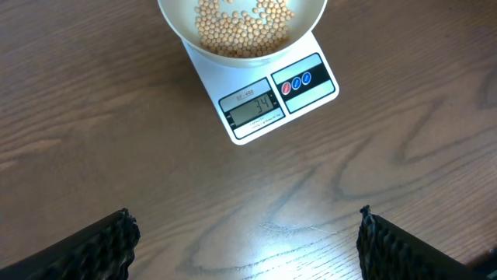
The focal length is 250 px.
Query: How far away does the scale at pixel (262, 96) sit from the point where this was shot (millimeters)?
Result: Roughly 313 millimeters.
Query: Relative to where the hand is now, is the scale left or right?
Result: Right.
